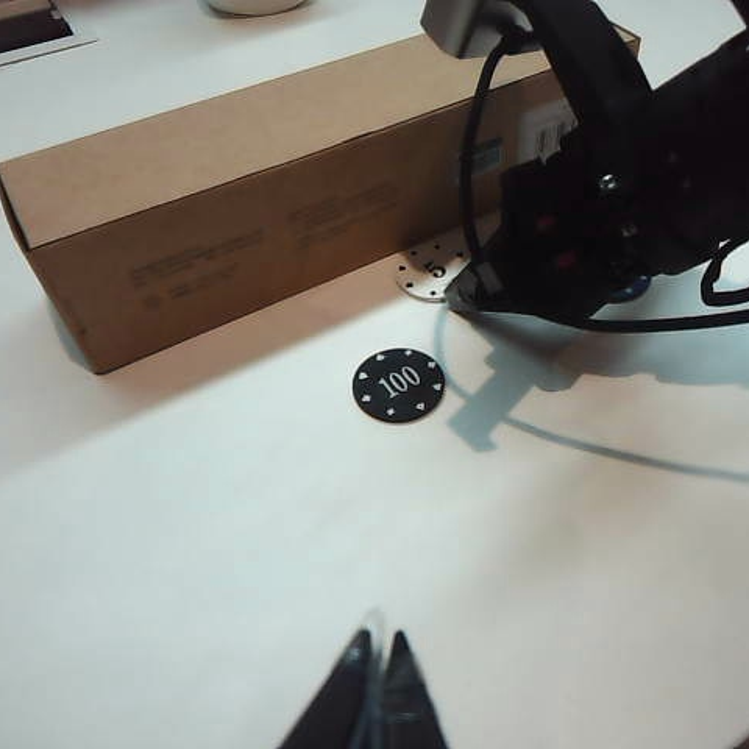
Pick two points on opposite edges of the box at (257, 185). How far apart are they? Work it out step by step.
Actual size ≈ 9.0 cm
Opposite edges: (229, 94), (291, 294)
Size in pixels = √((291 − 229)² + (294 − 94)²) = 209 px
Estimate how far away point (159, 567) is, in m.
0.244
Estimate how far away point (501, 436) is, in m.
0.279
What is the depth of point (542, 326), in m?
0.316
